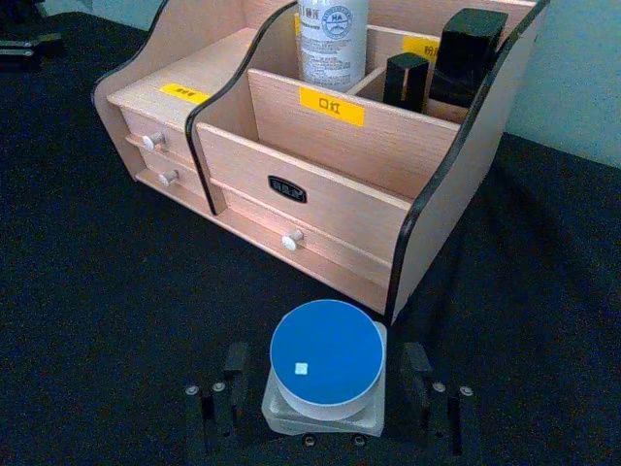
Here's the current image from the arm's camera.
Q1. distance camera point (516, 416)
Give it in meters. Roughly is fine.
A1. 0.20 meters.

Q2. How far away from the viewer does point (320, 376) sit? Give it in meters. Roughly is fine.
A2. 0.17 meters.

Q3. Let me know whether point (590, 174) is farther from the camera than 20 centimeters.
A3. Yes.

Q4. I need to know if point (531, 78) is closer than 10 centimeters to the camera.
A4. No.

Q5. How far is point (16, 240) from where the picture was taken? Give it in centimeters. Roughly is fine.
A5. 32 centimeters.

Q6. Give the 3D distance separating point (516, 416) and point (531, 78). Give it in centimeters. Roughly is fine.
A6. 29 centimeters.

